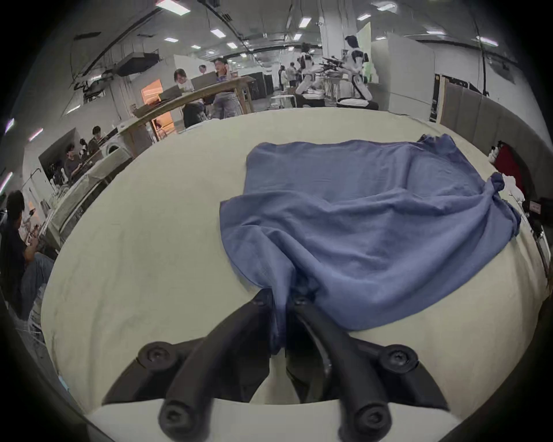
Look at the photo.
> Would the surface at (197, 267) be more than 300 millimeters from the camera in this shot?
Nope
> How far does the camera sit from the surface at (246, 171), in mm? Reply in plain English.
In camera coordinates, the surface at (246, 171) has a depth of 266 millimeters.
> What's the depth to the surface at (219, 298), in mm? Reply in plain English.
In camera coordinates, the surface at (219, 298) has a depth of 125 millimeters.
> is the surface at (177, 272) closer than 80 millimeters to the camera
Nope
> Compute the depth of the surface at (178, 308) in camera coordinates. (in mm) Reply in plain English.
The surface at (178, 308) is at a depth of 119 millimeters.
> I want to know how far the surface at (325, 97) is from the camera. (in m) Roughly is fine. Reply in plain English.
The distance from the camera to the surface at (325, 97) is 2.89 meters.
